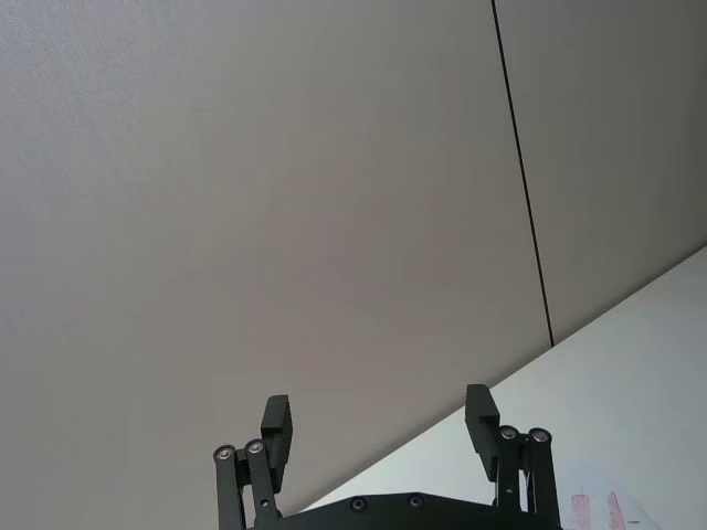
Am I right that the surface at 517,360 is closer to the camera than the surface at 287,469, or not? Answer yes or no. no
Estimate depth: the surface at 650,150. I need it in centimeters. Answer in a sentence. The surface at 650,150 sits 53.9 cm from the camera.
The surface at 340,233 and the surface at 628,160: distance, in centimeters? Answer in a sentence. Between the surface at 340,233 and the surface at 628,160, the distance is 38.4 cm.
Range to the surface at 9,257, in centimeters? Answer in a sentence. The picture puts the surface at 9,257 at a depth of 29.0 cm.
